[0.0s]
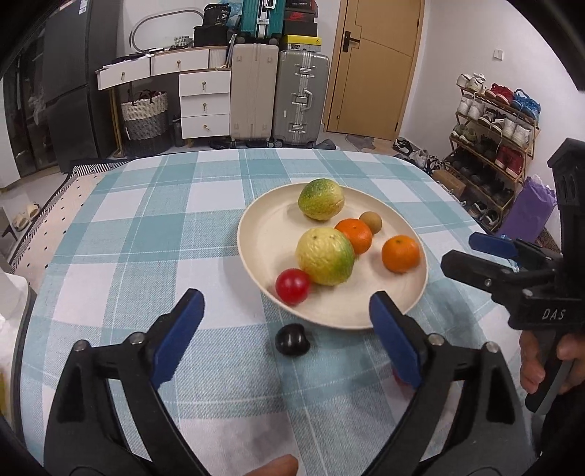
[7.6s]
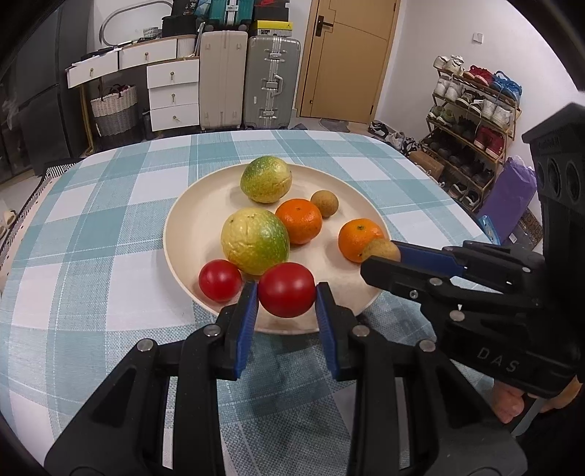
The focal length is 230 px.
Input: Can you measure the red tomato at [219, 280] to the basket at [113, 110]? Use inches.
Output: 67.1 inches
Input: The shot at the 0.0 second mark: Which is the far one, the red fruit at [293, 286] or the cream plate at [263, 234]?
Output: The cream plate
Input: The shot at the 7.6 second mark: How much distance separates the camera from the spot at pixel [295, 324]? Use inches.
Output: 5.8 inches
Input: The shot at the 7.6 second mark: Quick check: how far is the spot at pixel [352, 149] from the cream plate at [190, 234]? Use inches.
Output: 14.2 inches
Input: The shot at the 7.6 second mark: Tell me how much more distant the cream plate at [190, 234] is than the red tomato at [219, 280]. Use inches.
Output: 2.2 inches
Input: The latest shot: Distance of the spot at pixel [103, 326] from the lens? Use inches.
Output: 4.8 inches
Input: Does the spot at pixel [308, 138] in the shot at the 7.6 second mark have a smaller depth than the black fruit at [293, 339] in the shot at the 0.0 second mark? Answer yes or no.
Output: No
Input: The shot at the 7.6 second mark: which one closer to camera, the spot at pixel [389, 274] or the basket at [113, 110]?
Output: The spot at pixel [389, 274]
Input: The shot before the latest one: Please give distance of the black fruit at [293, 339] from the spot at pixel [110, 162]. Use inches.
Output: 75.1 inches
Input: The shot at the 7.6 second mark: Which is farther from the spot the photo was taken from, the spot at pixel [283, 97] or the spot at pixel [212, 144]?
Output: The spot at pixel [283, 97]
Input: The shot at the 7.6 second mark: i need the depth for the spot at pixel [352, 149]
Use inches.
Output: 16.7 inches
